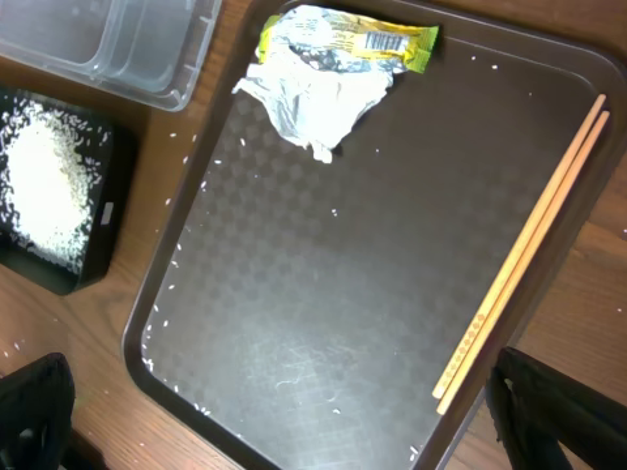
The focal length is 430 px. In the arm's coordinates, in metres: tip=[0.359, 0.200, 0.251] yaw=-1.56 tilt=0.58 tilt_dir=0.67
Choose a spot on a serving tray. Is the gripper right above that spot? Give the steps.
Serving tray: at (316, 287)
Where the gripper would land: (398, 284)
Gap right in the image ≈ -0.067 m
Gap up in the image ≈ -0.006 m
Image right, in the arm's axes = (cos(yaw), sin(yaw)) = (cos(-1.56), sin(-1.56)) = (0.011, -1.000)
Image up, in the arm's axes = (-sin(yaw), cos(yaw)) = (1.000, 0.011)
Move = gap right * image right + gap up * image up = -0.067 * (0.011, -1.000) + (-0.006) * (1.000, 0.011) = (-0.007, 0.067) m
Goal = tip + move = (0.359, 0.200) + (-0.007, 0.067) = (0.352, 0.267) m
Length of the move = sqrt((-0.007)^2 + 0.067^2) = 0.067 m
Lined up (within 0.02 m)? 0.067 >= 0.02, so no
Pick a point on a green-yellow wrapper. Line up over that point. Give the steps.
Green-yellow wrapper: at (349, 33)
Where the gripper would land: (398, 284)
Gap right in the image ≈ -0.029 m
Gap up in the image ≈ 0.187 m
Image right, in the arm's axes = (cos(yaw), sin(yaw)) = (cos(-1.56), sin(-1.56)) = (0.011, -1.000)
Image up, in the arm's axes = (-sin(yaw), cos(yaw)) = (1.000, 0.011)
Move = gap right * image right + gap up * image up = -0.029 * (0.011, -1.000) + 0.187 * (1.000, 0.011) = (0.187, 0.031) m
Goal = tip + move = (0.359, 0.200) + (0.187, 0.031) = (0.546, 0.231) m
Length of the move = sqrt(0.187^2 + 0.031^2) = 0.190 m
Lined up before moving (within 0.02 m)? 0.190 >= 0.02, so no
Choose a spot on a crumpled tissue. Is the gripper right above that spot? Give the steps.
Crumpled tissue: at (316, 97)
Where the gripper would land: (398, 284)
Gap right in the image ≈ -0.058 m
Gap up in the image ≈ 0.147 m
Image right, in the arm's axes = (cos(yaw), sin(yaw)) = (cos(-1.56), sin(-1.56)) = (0.011, -1.000)
Image up, in the arm's axes = (-sin(yaw), cos(yaw)) = (1.000, 0.011)
Move = gap right * image right + gap up * image up = -0.058 * (0.011, -1.000) + 0.147 * (1.000, 0.011) = (0.146, 0.060) m
Goal = tip + move = (0.359, 0.200) + (0.146, 0.060) = (0.505, 0.260) m
Length of the move = sqrt(0.146^2 + 0.060^2) = 0.158 m
Lined up (within 0.02 m)? 0.158 >= 0.02, so no
